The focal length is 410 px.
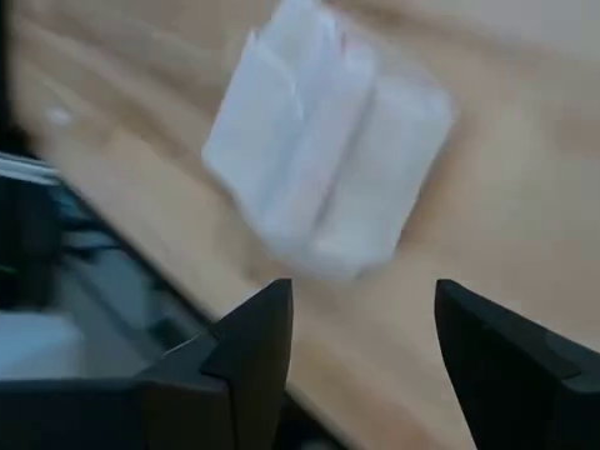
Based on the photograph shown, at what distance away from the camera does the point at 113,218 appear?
39.6cm

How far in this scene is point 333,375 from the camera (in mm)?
252

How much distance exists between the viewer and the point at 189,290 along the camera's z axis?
0.337 meters

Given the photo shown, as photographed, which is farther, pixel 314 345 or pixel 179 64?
pixel 179 64

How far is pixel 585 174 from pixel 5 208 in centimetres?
64.7

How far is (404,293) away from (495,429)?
0.137m

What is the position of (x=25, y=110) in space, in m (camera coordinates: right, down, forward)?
(-0.315, -0.131, 0.483)

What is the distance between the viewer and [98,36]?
35.5 centimetres

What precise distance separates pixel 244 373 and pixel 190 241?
26.9 centimetres

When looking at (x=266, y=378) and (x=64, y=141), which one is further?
(x=64, y=141)

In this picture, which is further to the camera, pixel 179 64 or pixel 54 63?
pixel 54 63

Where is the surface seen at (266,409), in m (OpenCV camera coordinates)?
(-0.006, 0.036, 0.080)

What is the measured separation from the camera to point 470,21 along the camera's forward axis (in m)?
0.166

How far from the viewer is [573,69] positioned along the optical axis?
146 millimetres

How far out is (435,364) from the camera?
20.4 centimetres

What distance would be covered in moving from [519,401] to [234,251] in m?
0.241

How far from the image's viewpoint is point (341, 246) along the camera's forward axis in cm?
18.7

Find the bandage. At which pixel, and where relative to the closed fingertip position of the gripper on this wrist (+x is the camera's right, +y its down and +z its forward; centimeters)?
(328, 149), offset (-0.6, -5.0, 5.9)
